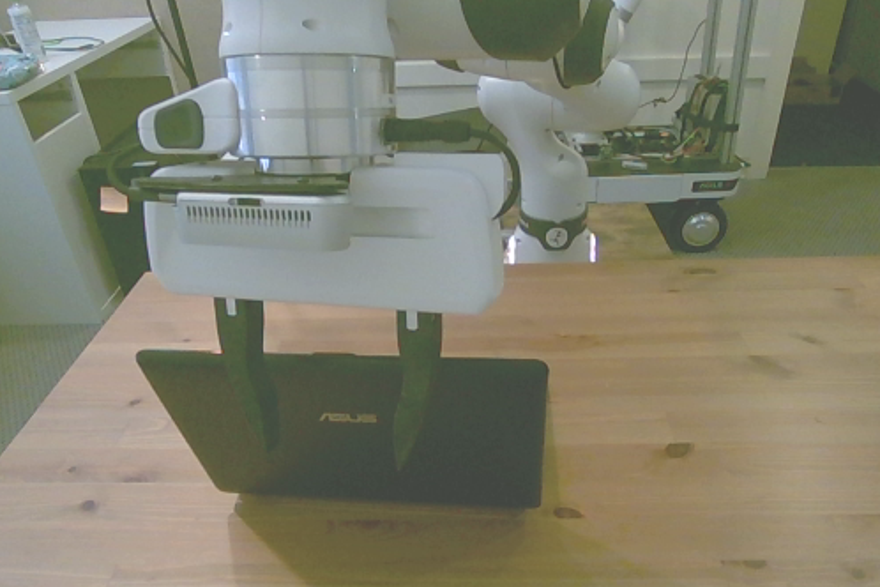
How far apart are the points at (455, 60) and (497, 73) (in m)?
0.049
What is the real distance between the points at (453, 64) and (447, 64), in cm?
0.6
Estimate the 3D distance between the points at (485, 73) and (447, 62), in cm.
4.3
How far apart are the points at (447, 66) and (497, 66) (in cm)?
6.0
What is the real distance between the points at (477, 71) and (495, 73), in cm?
2.1
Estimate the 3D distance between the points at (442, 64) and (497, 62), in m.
0.068
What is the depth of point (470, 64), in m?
0.766
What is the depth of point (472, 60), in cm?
76.0
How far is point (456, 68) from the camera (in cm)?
78.1
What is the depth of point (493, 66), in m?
0.757
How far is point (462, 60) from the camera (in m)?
0.765
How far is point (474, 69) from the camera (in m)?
0.775
